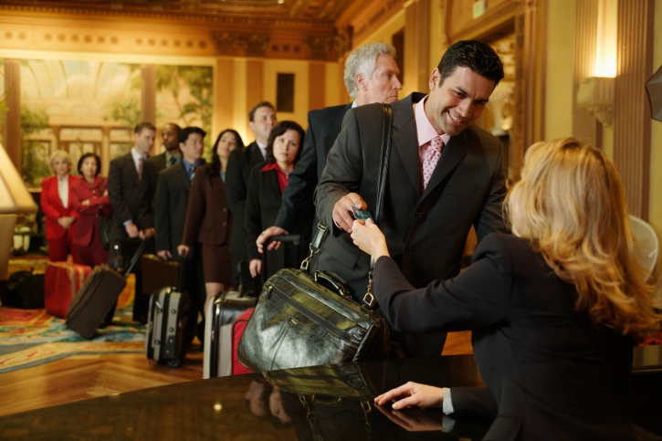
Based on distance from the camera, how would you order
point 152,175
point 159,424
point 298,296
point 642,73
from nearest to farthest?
1. point 159,424
2. point 298,296
3. point 642,73
4. point 152,175

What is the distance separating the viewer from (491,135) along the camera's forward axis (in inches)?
91.2

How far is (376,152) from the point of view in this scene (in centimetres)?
215

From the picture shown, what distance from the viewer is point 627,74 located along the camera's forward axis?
5.70 meters

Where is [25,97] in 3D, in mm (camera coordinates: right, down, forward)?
(-7239, -2917, 15570)

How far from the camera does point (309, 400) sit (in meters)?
1.44

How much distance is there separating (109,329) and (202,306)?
1.37m

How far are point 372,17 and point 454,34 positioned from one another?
15.0 ft

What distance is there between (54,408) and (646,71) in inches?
217

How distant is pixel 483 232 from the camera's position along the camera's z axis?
7.32 feet

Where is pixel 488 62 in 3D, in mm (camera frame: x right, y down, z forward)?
(466, -466, 1941)

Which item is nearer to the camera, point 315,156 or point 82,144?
point 315,156

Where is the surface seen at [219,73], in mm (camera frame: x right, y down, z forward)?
(-2738, -3613, 16172)

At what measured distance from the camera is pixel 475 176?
2.15 meters

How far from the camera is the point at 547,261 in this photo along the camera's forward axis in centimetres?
120

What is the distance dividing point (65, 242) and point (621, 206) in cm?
799

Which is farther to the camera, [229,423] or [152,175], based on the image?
[152,175]

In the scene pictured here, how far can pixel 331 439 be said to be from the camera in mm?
1224

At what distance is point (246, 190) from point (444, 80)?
286cm

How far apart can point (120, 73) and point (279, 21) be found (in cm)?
410

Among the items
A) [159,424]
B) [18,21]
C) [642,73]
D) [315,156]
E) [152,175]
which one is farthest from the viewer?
[18,21]

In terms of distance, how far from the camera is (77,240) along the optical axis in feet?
24.2
